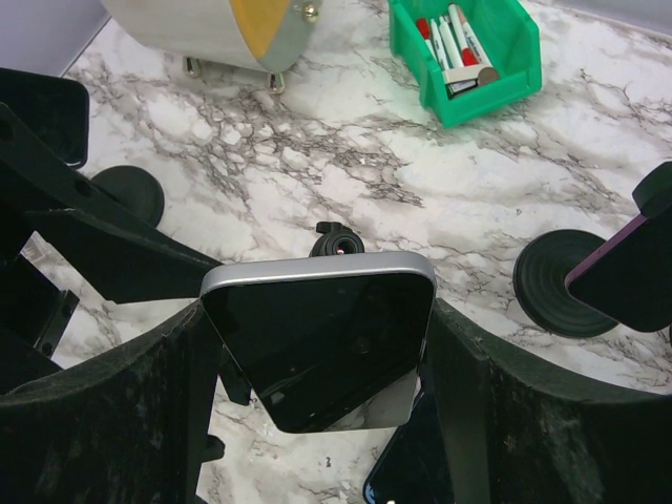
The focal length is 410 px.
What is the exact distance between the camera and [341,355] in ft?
0.480

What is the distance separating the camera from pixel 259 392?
0.543 feet

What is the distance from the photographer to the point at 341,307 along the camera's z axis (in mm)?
125

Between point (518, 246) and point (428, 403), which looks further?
point (518, 246)

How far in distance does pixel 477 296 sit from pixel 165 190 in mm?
390

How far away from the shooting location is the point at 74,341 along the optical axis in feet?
1.531

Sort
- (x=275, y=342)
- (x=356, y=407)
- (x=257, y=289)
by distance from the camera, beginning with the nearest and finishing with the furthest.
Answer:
(x=257, y=289), (x=275, y=342), (x=356, y=407)

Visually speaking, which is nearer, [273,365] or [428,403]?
[273,365]

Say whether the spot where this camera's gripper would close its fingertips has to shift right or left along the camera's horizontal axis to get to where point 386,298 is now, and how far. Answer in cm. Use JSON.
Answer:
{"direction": "right", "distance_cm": 2.0}

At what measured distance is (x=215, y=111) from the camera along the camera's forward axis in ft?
1.765

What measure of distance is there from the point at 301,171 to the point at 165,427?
0.423 meters

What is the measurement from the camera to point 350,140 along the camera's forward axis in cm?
50.1

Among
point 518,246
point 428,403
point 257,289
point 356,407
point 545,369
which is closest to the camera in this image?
point 545,369

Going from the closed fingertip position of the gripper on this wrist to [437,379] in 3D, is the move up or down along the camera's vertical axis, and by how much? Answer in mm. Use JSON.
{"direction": "down", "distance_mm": 20}

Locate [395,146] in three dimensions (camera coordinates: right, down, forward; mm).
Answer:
(67, -130, 491)

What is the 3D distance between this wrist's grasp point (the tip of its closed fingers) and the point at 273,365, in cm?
2.8

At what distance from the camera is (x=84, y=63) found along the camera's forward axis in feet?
1.942

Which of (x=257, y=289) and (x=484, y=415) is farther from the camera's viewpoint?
(x=257, y=289)

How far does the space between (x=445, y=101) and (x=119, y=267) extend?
1.239ft

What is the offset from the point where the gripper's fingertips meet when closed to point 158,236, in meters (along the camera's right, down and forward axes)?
(-0.072, -0.027, 0.028)

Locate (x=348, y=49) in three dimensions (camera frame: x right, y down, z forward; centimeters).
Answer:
(1.2, -27.2, 54.2)

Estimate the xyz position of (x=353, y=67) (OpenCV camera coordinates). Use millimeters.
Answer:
(18, -243, 533)

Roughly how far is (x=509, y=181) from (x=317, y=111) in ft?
0.809

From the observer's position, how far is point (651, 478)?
4.5 centimetres

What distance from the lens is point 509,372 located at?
0.079 metres

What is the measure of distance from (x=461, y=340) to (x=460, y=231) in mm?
366
